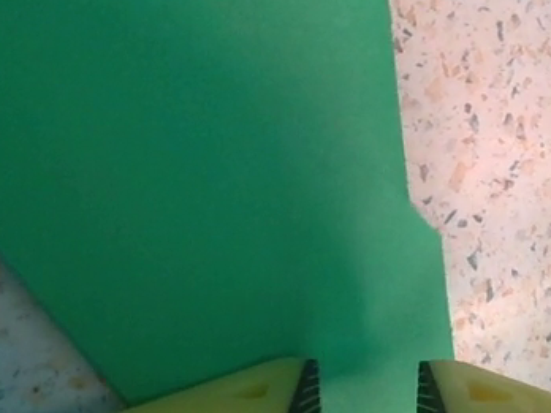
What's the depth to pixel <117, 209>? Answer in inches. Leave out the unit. 2.9
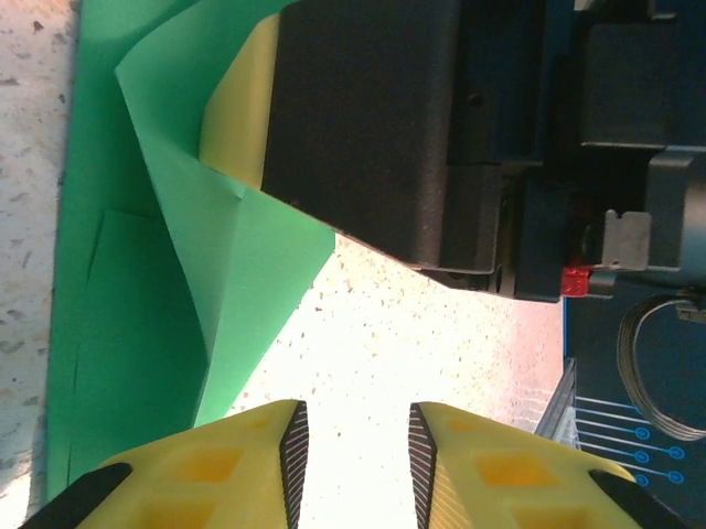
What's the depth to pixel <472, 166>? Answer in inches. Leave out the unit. 3.0
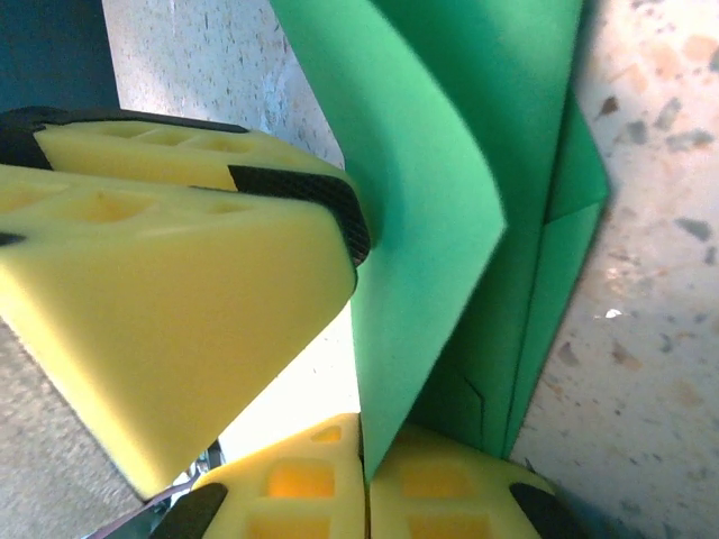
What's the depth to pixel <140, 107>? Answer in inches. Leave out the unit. 13.9
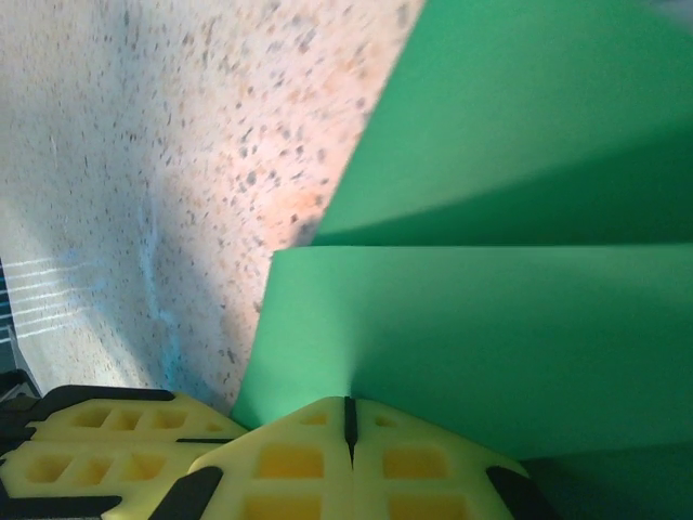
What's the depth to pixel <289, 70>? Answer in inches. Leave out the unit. 3.5
